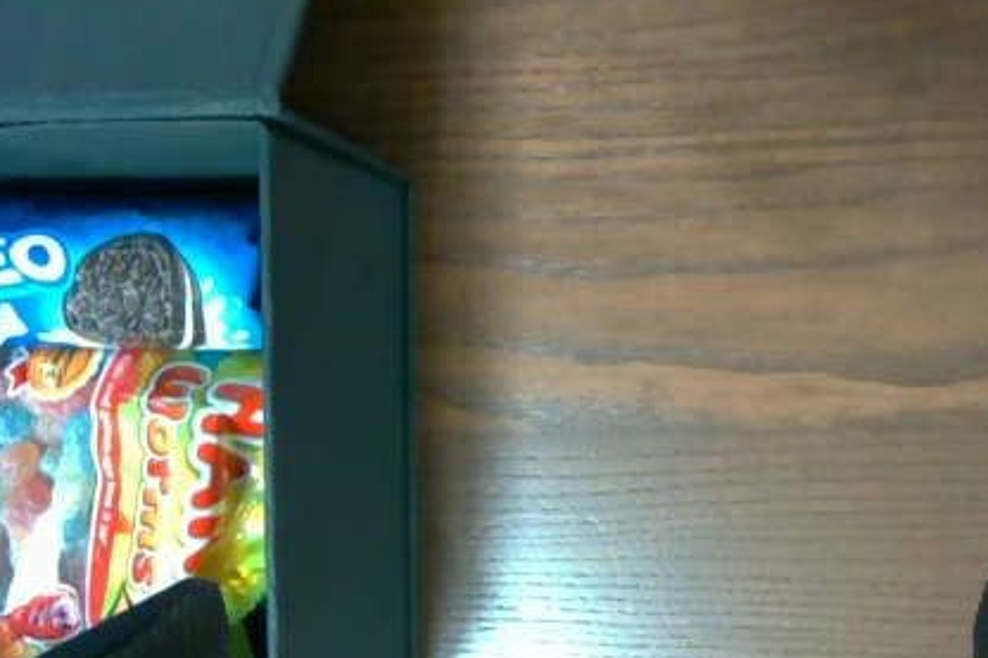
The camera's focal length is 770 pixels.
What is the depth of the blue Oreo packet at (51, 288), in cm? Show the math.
Physical size ≈ 4.1 cm
Endpoints: (51, 198), (51, 343)
Size in the image = 343 - 198 = 145 px
Depth = focal length · physical size / size in the image = 770 · 4.1 / 145 = 21.8 cm
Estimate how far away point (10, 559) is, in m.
0.236
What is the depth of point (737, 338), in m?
0.230
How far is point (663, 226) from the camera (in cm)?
23.1
